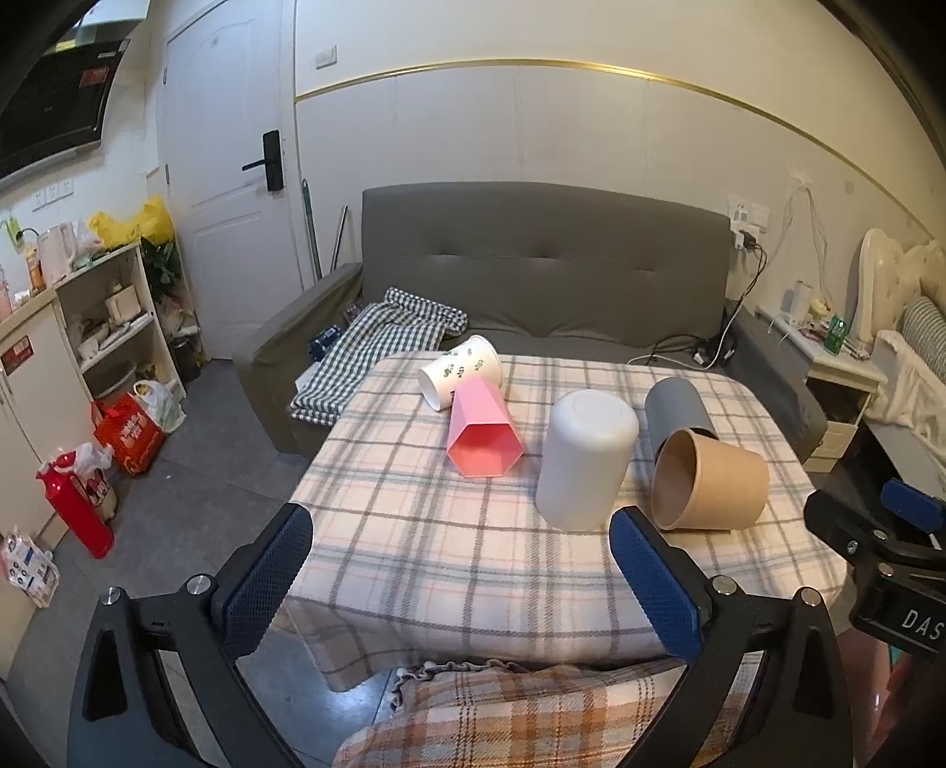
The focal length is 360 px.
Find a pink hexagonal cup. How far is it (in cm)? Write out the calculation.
Position in the image: (485, 435)
Edge pixels: (446, 441), (510, 414)
Span in pixels = sqrt((510 - 446)^2 + (441 - 414)^2) = 69 px
Physical span: about 6.1 cm
Depth = focal length * physical span / span in pixels = 360 * 6.1 / 69 = 31.8 cm
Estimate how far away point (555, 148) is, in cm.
86.5
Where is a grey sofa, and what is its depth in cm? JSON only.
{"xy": [533, 272], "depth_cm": 98.8}
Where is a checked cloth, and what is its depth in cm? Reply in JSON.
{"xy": [385, 343], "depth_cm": 89.9}
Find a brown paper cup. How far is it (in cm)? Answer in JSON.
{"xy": [710, 482], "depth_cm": 22.3}
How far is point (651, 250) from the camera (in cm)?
86.8
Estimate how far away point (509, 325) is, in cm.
106.8
